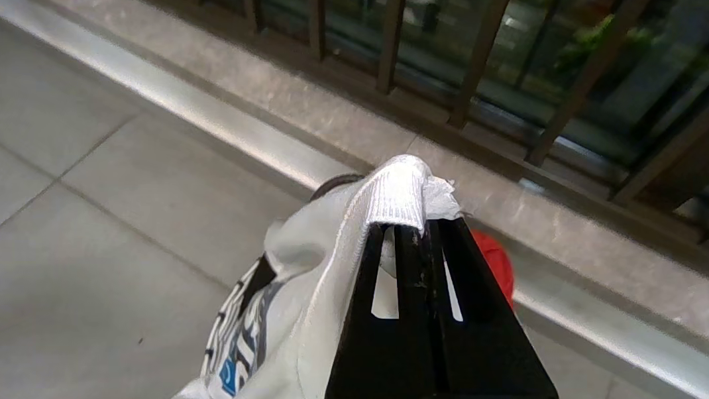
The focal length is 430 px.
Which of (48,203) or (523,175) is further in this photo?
(48,203)

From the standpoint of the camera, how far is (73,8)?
0.863m

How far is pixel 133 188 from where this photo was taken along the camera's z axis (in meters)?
0.973

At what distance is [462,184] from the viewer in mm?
664

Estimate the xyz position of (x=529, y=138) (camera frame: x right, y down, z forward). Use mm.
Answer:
(257, -89, 622)

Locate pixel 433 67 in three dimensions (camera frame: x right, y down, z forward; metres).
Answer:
(0.118, -0.195, 0.635)

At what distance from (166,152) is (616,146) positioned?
0.904 metres

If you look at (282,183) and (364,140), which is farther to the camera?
(282,183)

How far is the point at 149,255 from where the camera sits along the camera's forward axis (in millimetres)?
896

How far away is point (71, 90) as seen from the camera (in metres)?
1.116

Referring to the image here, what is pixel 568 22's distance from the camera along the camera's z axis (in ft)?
1.563

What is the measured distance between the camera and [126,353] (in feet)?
2.625

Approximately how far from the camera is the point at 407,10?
1.909 feet

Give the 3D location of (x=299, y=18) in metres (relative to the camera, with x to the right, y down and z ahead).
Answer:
(-0.088, -0.297, 0.715)

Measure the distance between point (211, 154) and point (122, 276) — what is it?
0.315m

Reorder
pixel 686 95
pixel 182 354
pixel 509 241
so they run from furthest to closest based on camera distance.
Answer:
pixel 182 354 > pixel 509 241 > pixel 686 95

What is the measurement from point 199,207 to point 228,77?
1.014ft

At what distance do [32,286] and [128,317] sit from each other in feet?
0.686

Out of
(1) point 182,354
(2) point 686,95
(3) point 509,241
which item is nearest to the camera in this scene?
(2) point 686,95

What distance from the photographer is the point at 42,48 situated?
3.817 feet

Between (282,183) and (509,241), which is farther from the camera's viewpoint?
(282,183)

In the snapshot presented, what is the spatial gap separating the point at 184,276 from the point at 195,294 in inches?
1.82

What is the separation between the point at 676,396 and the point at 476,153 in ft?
1.803
